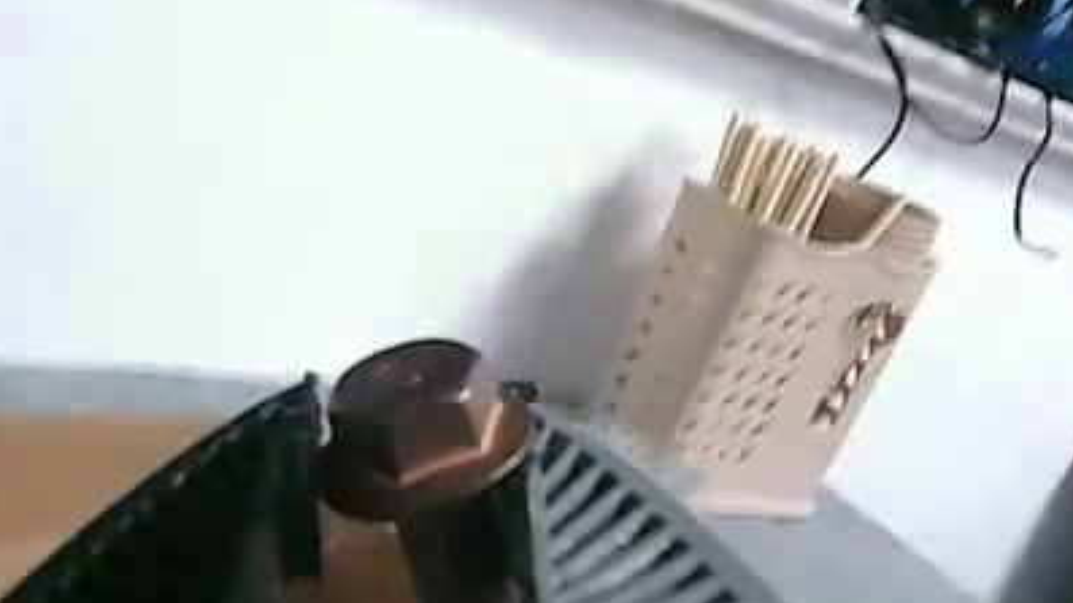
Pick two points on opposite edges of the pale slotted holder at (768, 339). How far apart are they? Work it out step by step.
True size ≈ 13.8 cm
Opposite edges: (648, 270), (870, 387)
Size in the image = sqrt((870 - 648)^2 + (387 - 270)^2) = 251 px
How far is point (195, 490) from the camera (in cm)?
11.0
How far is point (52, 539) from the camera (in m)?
0.41
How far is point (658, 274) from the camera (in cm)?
63.7
